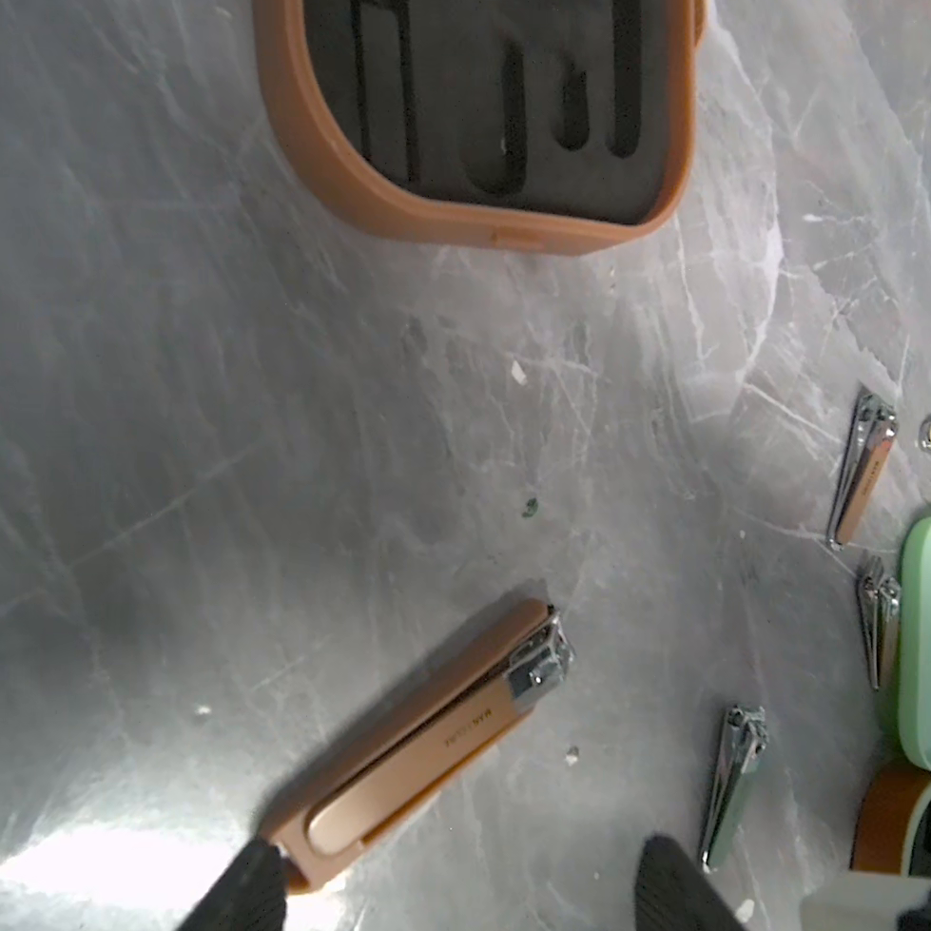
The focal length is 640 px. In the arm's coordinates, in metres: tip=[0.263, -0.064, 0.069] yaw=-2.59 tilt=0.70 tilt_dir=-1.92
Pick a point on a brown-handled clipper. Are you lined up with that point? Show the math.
Brown-handled clipper: at (378, 780)
Where the gripper would land if lowered vertically: (329, 736)
Offset right in the picture ≈ 0.008 m
Offset up in the picture ≈ -0.008 m
Picture right, in the arm's axes = (cos(yaw), sin(yaw)) = (cos(-2.59), sin(-2.59)) = (-0.852, -0.524)
Picture up, in the arm's axes = (-sin(yaw), cos(yaw)) = (0.524, -0.852)
Move = offset right × picture right + offset up × picture up = 0.008 × (-0.852, -0.524) + (-0.008) × (0.524, -0.852) = (-0.011, 0.003) m
New position = tip + move = (0.263, -0.064) + (-0.011, 0.003) = (0.252, -0.061) m
Distance to move = √((-0.011)² + 0.003²) = 0.011 m
Lined up (within 0.02 m)? 0.011 < 0.02, so yes
